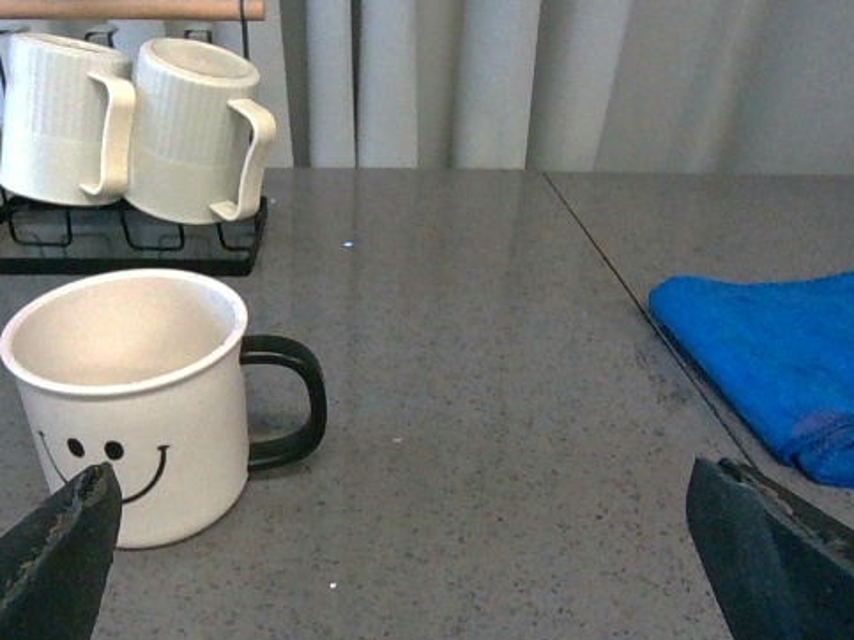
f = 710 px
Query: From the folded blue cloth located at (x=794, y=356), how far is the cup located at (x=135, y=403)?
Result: 13.7 inches
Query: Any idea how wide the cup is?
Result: 4.3 inches
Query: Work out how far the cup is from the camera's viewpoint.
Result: 9.7 inches
